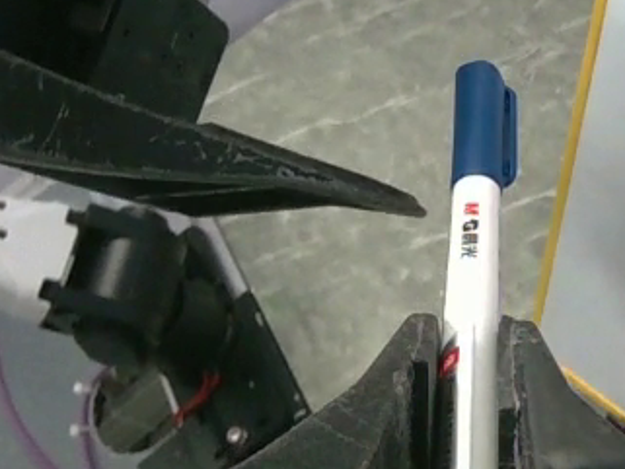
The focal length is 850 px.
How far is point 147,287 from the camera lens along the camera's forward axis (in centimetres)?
54.8

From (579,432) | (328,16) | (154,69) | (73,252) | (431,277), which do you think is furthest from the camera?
(328,16)

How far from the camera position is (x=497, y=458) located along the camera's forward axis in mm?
122

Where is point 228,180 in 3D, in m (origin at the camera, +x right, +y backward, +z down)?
(-0.020, -0.221, -0.014)

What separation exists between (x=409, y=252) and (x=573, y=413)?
0.52m

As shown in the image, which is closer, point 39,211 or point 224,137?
point 224,137

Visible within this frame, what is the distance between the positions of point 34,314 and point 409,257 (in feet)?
0.78

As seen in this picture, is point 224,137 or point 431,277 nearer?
point 224,137

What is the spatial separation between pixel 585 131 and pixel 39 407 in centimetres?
49.3

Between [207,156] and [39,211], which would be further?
[39,211]

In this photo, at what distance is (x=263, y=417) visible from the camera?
0.59 m

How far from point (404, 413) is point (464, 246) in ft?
0.21

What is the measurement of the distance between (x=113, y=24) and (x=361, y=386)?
150 millimetres

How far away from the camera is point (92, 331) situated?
1.778ft

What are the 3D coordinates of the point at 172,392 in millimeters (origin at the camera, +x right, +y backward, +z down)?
(-95, -637, 111)

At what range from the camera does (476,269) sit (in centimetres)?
15.5

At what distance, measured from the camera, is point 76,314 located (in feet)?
1.74

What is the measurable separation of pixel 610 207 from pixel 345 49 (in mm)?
385

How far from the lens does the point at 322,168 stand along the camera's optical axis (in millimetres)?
228

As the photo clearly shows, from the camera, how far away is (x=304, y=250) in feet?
2.15

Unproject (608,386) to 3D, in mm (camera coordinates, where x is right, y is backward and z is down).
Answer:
(162, -445, 84)

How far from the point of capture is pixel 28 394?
724 mm

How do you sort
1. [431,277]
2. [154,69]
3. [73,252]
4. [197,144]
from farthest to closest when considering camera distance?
[431,277]
[73,252]
[154,69]
[197,144]
